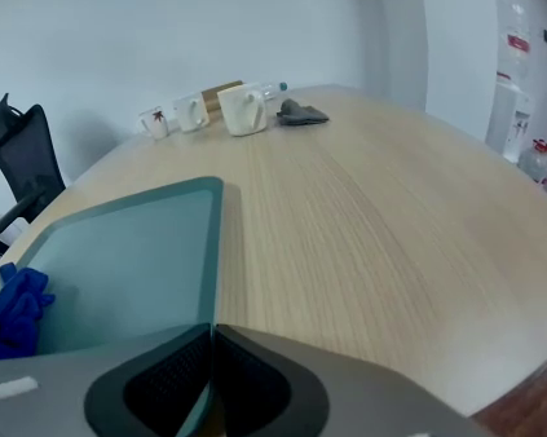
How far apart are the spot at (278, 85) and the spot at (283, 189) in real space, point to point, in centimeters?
67.0 cm or so.
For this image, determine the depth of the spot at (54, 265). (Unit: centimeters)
It's about 13.3 cm away.
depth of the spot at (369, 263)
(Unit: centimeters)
It's roughly 13.5 cm from the lens.
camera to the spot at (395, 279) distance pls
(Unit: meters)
Looks like 0.123 m.
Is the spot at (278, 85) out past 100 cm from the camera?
No
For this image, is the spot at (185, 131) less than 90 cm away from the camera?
Yes
